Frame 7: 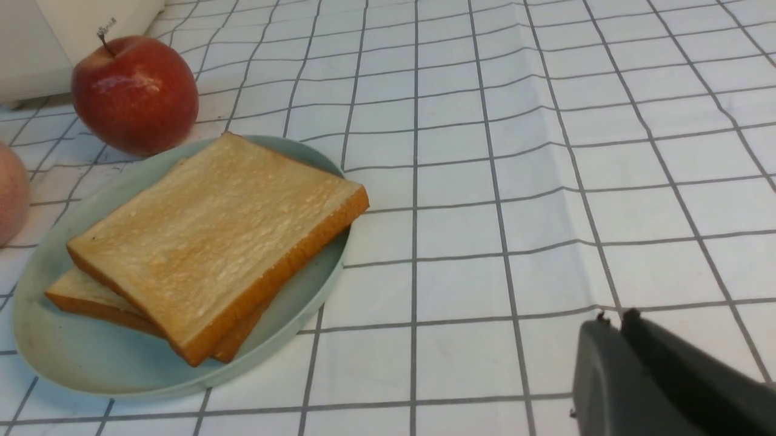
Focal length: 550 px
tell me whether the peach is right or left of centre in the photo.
left
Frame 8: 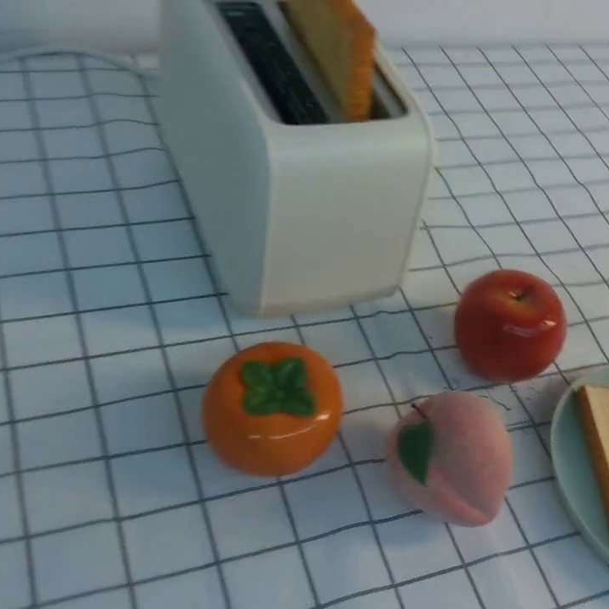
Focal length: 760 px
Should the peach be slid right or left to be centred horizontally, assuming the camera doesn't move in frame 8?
left
